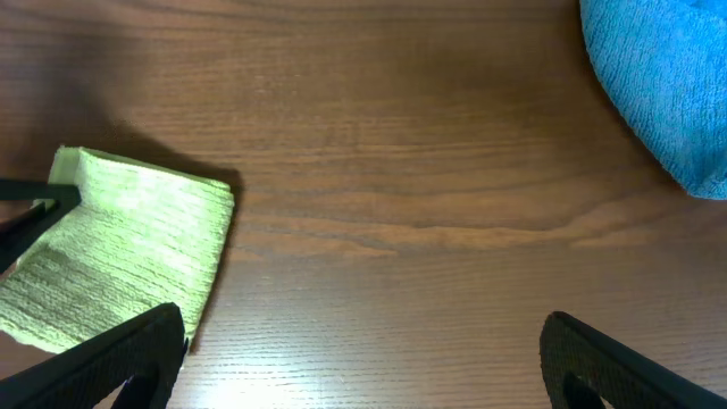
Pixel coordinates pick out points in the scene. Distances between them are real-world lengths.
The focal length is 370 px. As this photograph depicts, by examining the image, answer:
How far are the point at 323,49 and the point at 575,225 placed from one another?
252mm

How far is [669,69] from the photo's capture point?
0.960 ft

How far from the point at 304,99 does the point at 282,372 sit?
221 mm

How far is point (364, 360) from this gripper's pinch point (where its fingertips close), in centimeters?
21.3

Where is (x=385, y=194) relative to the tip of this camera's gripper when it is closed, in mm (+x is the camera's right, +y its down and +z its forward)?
(21, -41, 204)

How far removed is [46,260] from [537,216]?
0.382 meters

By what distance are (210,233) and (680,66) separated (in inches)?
15.63

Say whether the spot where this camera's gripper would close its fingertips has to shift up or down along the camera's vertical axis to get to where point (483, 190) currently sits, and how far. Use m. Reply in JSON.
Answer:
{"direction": "up", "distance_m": 0.045}

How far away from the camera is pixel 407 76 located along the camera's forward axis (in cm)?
30.8

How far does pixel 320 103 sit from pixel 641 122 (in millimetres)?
255

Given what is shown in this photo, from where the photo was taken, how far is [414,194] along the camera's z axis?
0.299 m

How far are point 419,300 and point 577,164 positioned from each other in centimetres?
16.9

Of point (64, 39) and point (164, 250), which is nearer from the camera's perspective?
point (164, 250)

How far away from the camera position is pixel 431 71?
307mm

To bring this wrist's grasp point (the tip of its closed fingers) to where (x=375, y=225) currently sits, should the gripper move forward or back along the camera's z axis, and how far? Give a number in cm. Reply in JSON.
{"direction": "forward", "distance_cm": 20.2}

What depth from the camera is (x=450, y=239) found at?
0.295 m

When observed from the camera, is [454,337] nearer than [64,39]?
Yes

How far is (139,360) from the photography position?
7.7cm

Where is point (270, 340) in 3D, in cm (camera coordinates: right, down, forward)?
(-7.1, 10.9, 29.1)

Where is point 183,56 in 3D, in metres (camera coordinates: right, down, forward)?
(-0.152, -0.126, 0.314)

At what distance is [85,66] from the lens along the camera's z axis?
0.316 m

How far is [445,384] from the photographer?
28.5 cm

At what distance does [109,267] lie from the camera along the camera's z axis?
274 millimetres

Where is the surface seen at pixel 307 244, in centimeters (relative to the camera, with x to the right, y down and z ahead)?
(-4.3, 3.4, 29.7)
